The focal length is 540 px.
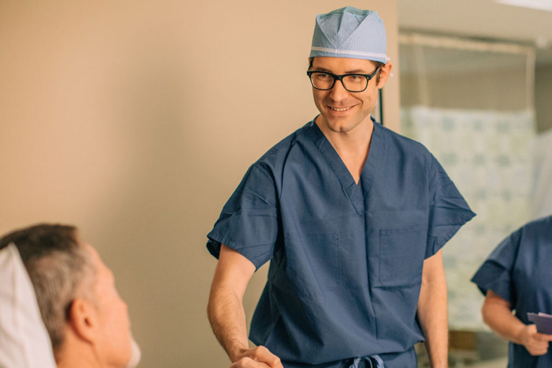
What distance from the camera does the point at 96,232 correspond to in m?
1.67

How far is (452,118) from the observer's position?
11.2 ft

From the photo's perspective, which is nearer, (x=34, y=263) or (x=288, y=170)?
(x=34, y=263)

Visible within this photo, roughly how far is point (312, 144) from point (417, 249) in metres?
0.41

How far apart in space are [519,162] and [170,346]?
2785 millimetres

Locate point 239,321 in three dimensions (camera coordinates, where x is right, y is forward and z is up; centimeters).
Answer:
(-8, 124, -31)

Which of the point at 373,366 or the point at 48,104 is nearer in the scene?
the point at 373,366

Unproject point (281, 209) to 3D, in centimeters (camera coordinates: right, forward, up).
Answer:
(1, 136, -6)

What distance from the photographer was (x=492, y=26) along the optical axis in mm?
3330

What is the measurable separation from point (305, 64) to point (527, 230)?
958mm

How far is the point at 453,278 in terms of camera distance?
11.3ft

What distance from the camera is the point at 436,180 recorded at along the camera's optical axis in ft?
5.16

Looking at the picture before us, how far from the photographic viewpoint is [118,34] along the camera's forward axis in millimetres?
1688

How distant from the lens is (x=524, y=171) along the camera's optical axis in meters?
3.62

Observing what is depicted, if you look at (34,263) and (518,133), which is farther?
(518,133)

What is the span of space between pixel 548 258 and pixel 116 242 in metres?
1.39

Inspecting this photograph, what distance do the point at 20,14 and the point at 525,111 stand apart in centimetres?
314

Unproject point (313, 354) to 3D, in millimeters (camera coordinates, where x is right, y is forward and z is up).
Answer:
(92, 1339, -419)

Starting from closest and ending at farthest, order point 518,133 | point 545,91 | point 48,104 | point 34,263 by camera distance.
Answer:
point 34,263
point 48,104
point 518,133
point 545,91

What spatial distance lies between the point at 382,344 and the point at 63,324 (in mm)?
859

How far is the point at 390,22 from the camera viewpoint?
209 centimetres

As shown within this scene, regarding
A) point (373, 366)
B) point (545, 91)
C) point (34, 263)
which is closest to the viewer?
point (34, 263)

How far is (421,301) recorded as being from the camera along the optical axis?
1595mm
